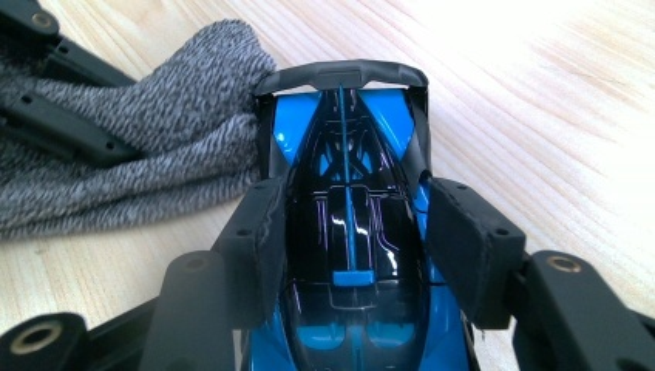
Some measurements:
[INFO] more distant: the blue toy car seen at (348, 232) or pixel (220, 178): pixel (220, 178)
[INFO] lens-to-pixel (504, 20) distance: 19.9 cm
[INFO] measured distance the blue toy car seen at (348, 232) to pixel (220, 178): 7.6 cm
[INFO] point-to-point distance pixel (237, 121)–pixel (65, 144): 6.1 cm
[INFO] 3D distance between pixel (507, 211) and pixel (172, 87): 14.2 cm
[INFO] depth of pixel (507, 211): 13.8 cm
